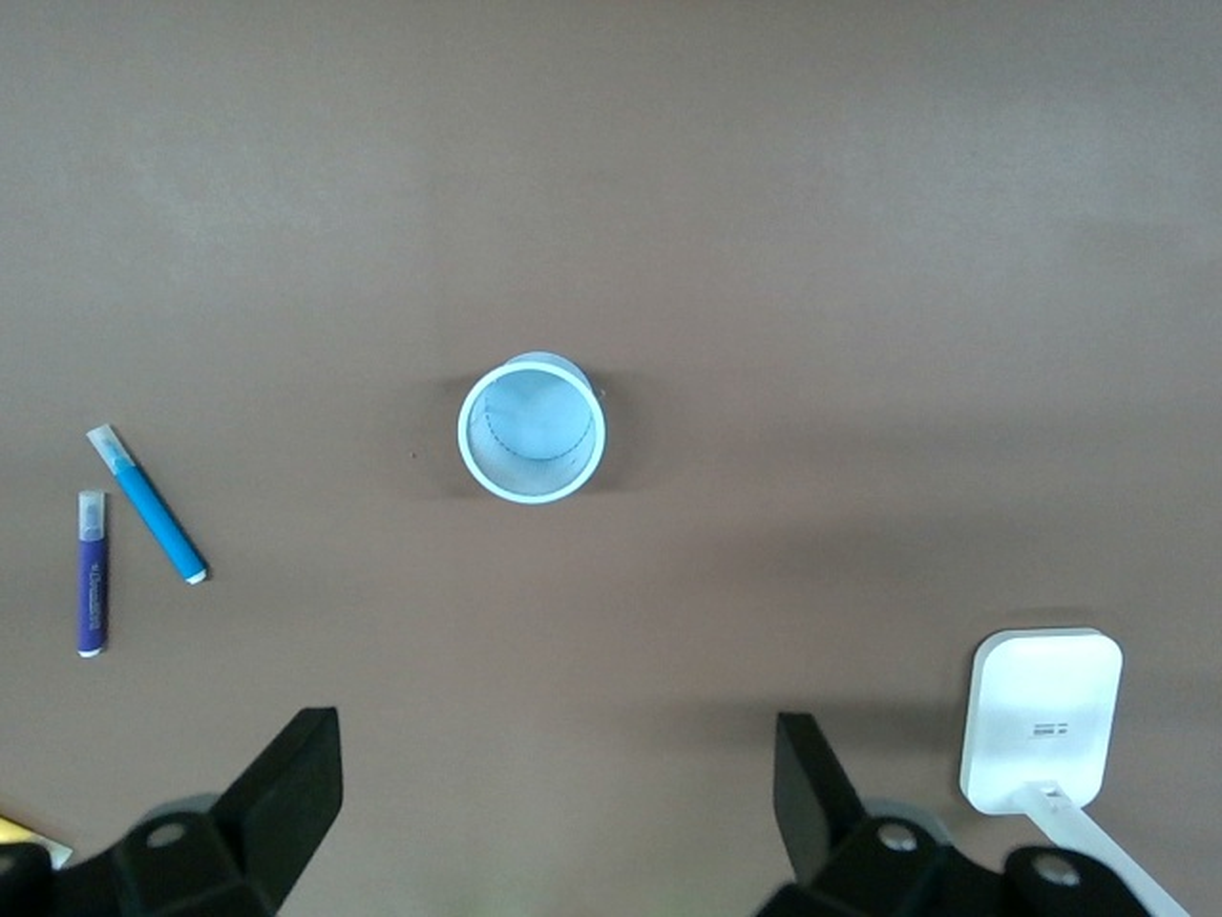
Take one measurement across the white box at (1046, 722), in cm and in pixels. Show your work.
Actual size ≈ 12.6 cm
Endpoints: (967, 712), (1111, 731)
Size in the image = sqrt((1111 - 967)^2 + (731 - 712)^2) = 145 px
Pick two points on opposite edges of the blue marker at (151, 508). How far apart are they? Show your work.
Actual size ≈ 13.5 cm
Endpoints: (97, 428), (201, 581)
Size in the image = sqrt((201 - 97)^2 + (581 - 428)^2) = 185 px
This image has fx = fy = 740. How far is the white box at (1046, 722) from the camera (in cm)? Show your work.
Depth = focal length * actual size / size in the image = 740 * 12.6 / 145 = 64.3 cm
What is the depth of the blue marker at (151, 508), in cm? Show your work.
Depth = focal length * actual size / size in the image = 740 * 13.5 / 185 = 54.0 cm
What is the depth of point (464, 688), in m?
0.600
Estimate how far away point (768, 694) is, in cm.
61.4
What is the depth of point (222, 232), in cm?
51.2
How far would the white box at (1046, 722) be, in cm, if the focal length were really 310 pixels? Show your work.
Depth = focal length * actual size / size in the image = 310 * 12.6 / 145 = 26.9 cm
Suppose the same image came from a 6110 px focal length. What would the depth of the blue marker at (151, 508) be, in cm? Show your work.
Depth = focal length * actual size / size in the image = 6110 * 13.5 / 185 = 445.9 cm
